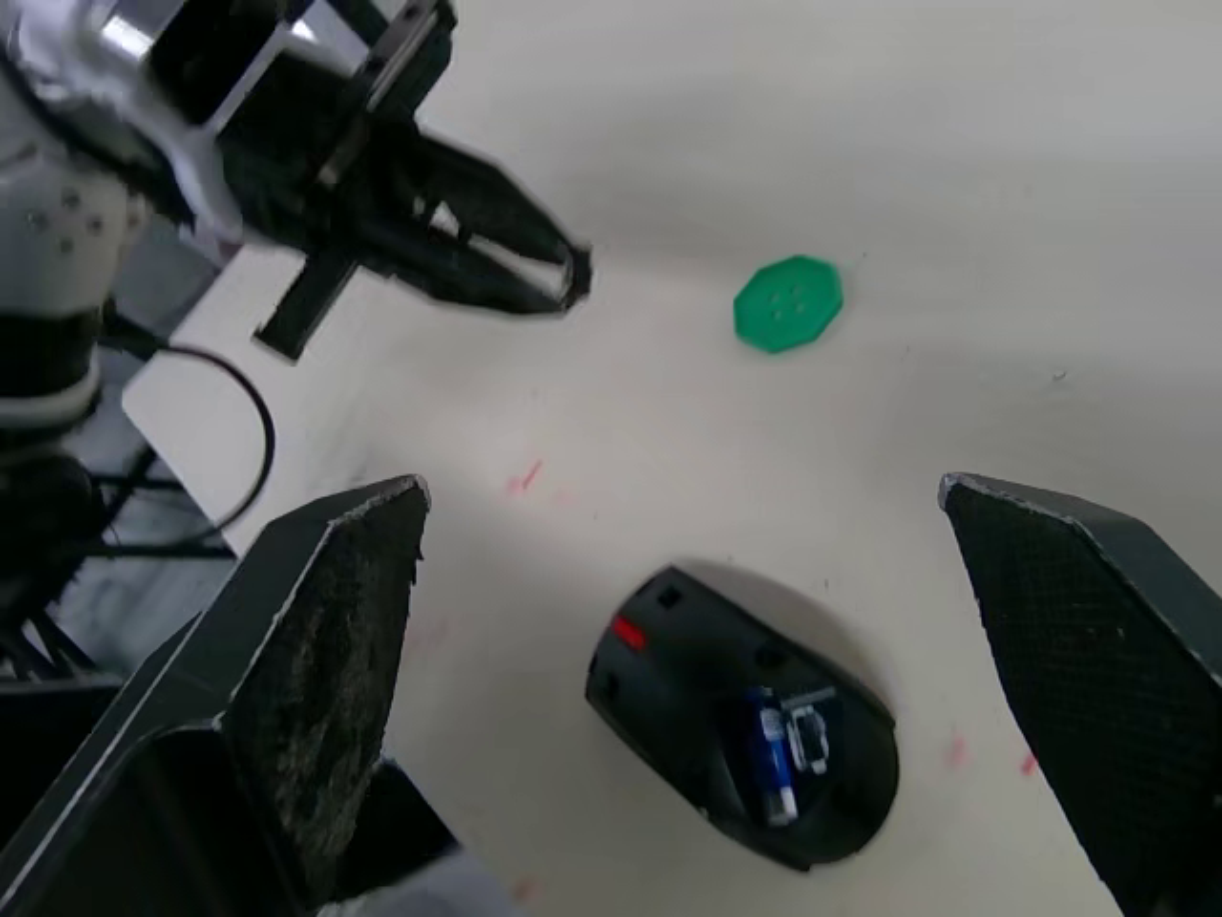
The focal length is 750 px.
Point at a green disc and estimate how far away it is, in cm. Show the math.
Location: (791, 300)
Edge pixels: (736, 320), (840, 287)
Apparent size = sqrt((840 - 736)**2 + (320 - 287)**2) = 109 px
True size ~ 4.3 cm
Depth = focal length * true size / apparent size = 750 * 4.3 / 109 = 29.6 cm
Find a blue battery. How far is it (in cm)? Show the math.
Location: (770, 759)
Edge pixels: (759, 687), (780, 825)
Apparent size = sqrt((780 - 759)**2 + (825 - 687)**2) = 140 px
True size ~ 3.7 cm
Depth = focal length * true size / apparent size = 750 * 3.7 / 140 = 19.8 cm
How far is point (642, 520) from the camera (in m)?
0.295
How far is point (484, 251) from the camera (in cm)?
20.6
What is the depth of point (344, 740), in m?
0.072
